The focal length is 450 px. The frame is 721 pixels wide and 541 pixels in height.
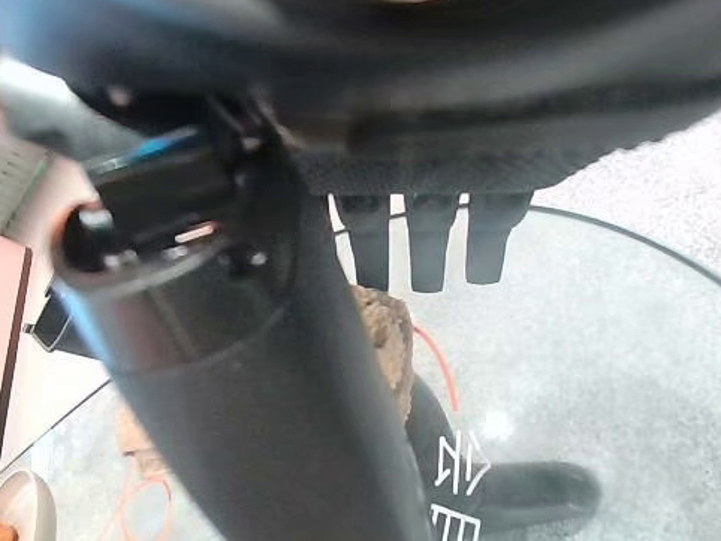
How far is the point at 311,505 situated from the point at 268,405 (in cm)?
2.1

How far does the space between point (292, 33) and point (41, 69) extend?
0.03 m

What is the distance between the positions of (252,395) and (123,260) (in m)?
0.02

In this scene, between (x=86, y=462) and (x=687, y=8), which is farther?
(x=86, y=462)

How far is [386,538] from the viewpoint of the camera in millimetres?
80

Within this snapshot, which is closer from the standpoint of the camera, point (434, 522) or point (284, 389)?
point (284, 389)

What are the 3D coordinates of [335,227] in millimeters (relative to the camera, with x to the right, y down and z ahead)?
(-6, -10, 113)

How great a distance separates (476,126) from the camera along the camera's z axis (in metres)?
0.06

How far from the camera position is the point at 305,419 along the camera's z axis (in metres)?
0.07

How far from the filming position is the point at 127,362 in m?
0.06

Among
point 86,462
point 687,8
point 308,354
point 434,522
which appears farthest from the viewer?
point 86,462

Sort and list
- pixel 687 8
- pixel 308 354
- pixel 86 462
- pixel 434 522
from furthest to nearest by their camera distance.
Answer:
pixel 86 462
pixel 434 522
pixel 308 354
pixel 687 8

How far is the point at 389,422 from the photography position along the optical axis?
0.08 m

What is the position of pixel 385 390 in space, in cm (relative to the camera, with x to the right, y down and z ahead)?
(0.4, 2.2, 8.0)

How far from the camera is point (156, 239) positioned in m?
0.06

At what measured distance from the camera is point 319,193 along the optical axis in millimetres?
70

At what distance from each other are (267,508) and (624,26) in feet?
0.25

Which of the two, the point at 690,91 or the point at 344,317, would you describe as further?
the point at 344,317

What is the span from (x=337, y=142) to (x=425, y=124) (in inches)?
0.44

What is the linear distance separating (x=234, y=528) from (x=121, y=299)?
0.143ft

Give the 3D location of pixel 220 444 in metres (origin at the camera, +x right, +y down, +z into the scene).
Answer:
(-0.020, 0.025, 0.063)

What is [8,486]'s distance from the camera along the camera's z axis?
406mm

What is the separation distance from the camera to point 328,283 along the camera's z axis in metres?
0.07
